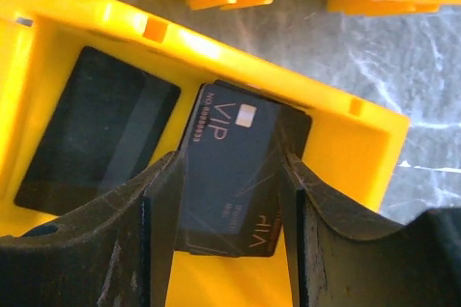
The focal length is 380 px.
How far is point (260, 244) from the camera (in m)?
0.215
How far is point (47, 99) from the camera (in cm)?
18.1
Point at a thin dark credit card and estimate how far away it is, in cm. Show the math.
Location: (236, 133)
Edges: (211, 254), (257, 95)
Span in the image = √((257 - 211)² + (254 - 95)²) = 166 px
Physical span ≈ 8.9 cm
Depth = focal length × physical span / span in the image = 380 × 8.9 / 166 = 20.4 cm
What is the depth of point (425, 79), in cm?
28.5
